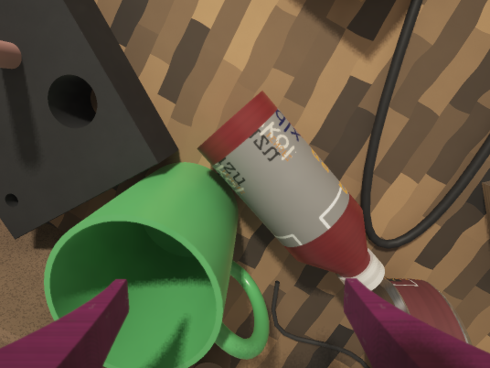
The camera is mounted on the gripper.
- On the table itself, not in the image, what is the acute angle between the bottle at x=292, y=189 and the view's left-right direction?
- About 49 degrees.
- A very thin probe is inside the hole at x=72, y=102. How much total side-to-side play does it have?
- About 3.4cm.
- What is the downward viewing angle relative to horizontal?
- About 72 degrees.
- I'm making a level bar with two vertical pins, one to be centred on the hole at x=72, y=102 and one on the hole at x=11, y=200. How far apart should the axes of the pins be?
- About 8.8cm.
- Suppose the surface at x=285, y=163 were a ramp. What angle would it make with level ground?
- About 25 degrees.
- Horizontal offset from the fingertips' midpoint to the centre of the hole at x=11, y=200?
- About 16.7cm.
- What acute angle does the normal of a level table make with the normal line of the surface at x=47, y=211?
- About 0 degrees.
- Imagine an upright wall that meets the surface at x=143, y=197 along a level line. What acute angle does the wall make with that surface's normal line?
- About 90 degrees.
